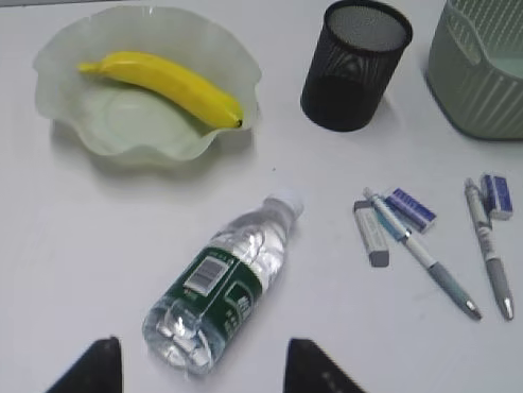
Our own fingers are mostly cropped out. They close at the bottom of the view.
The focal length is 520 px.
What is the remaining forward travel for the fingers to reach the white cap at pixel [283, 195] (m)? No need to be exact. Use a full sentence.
In the pointing direction, the distance still to close between the jaws and the white cap at pixel [283, 195] is 0.32m.

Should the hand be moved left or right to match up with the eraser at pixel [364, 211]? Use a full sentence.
Relative to the end effector, the eraser at pixel [364, 211] falls on the right.

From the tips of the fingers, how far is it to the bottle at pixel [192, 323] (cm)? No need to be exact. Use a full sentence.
The bottle at pixel [192, 323] sits 23cm from the gripper's fingertips.

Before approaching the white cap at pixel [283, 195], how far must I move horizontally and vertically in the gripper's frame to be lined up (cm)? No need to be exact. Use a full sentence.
The sideways and vertical offset from the gripper's axis to the white cap at pixel [283, 195] is 7cm to the right and 5cm down.

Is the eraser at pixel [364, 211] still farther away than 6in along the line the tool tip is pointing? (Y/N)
Y

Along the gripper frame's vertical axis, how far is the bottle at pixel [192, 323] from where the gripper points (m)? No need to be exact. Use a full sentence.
The TCP, moving up or down in the gripper's frame to center on the bottle at pixel [192, 323], needs to go 0.11m down.

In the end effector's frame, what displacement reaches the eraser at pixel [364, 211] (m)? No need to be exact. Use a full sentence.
Measured from the fingertips in the gripper frame, the eraser at pixel [364, 211] lies 0.15m to the right, 0.08m down and 0.35m forward.

